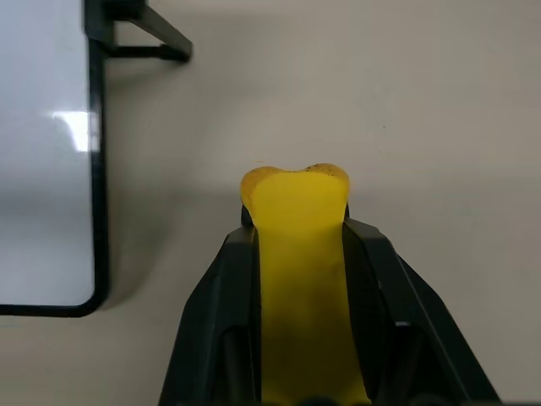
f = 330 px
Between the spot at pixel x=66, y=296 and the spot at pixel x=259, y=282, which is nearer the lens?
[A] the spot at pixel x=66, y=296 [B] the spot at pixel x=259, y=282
B
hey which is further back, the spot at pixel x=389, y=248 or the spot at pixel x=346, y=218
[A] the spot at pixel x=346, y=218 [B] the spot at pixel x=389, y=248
A
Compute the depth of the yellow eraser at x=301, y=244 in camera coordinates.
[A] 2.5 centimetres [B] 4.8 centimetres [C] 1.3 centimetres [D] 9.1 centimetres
D
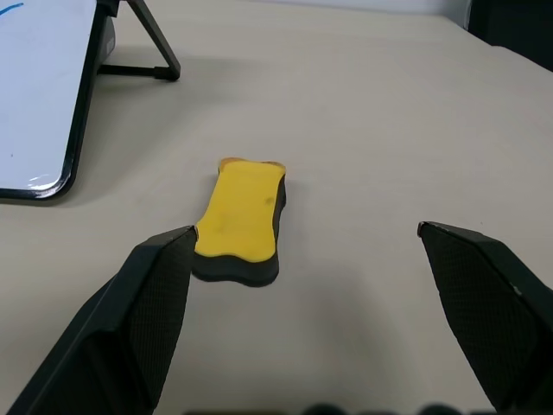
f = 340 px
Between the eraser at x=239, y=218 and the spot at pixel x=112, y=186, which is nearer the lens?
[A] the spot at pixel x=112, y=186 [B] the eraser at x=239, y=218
B
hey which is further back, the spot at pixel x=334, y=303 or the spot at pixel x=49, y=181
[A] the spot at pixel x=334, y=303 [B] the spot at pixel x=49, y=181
B
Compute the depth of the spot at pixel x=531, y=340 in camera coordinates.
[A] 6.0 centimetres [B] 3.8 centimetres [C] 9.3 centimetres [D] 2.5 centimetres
A
